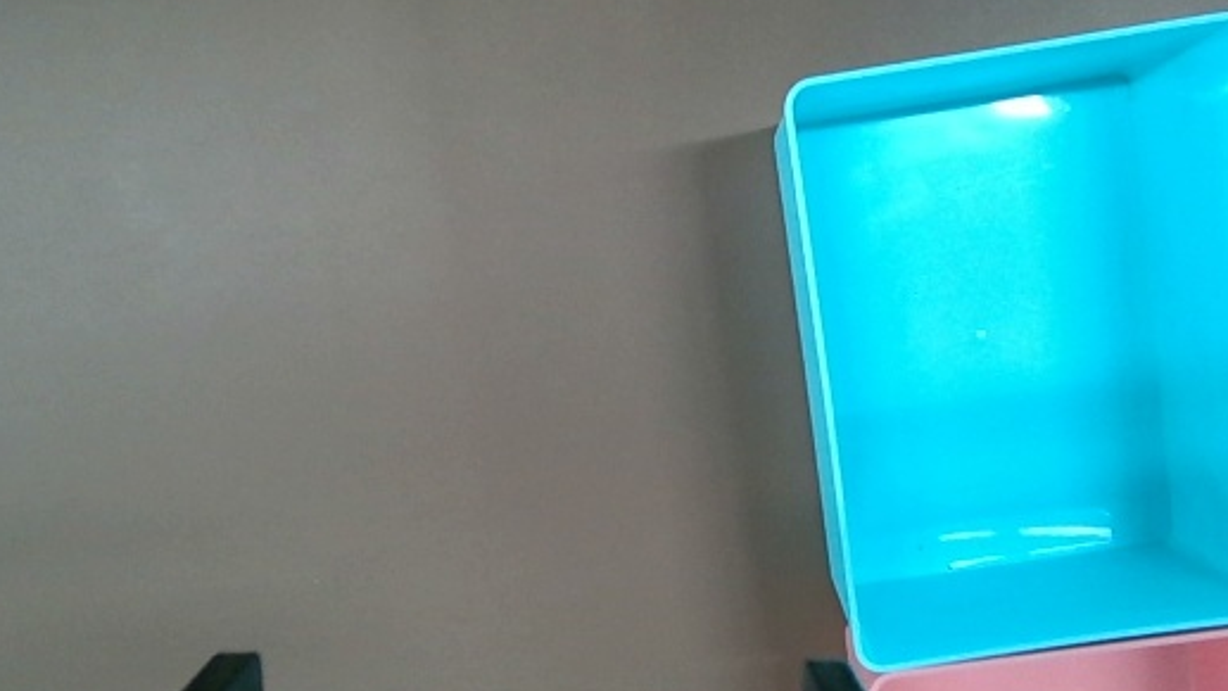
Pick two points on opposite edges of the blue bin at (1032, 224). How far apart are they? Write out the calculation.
Actual size ≈ 31.6 cm
Edges: (1011, 49), (1089, 642)
Size in pixels = √((1089 - 1011)² + (642 - 49)²) = 598 px
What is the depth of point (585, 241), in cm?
57.7
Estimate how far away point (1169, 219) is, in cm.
54.0
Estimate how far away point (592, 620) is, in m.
0.599
